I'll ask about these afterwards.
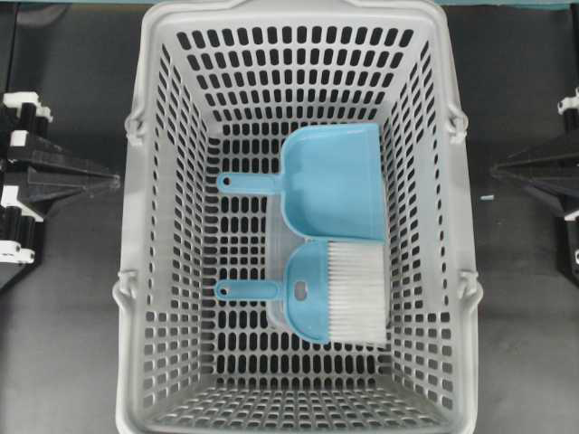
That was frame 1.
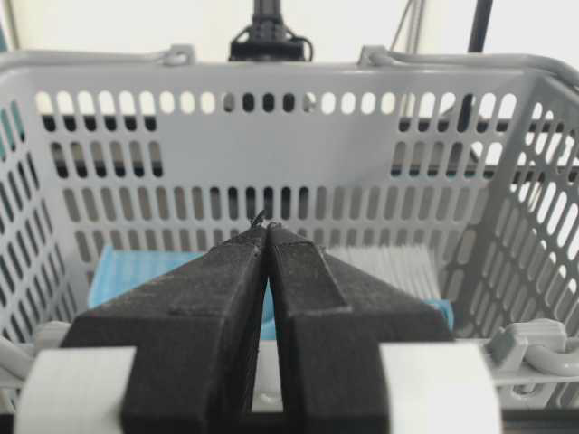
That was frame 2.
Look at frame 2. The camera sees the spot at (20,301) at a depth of 45.6 cm.
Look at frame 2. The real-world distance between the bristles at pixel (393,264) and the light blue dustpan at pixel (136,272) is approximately 22.1 cm.
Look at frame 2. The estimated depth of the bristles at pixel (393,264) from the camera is 50.1 cm.
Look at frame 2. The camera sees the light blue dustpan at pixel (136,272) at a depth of 48.8 cm.
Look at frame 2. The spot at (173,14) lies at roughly 121.8 cm from the camera.
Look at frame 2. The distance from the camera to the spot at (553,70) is 45.4 cm.
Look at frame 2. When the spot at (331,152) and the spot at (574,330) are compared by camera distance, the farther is the spot at (331,152).
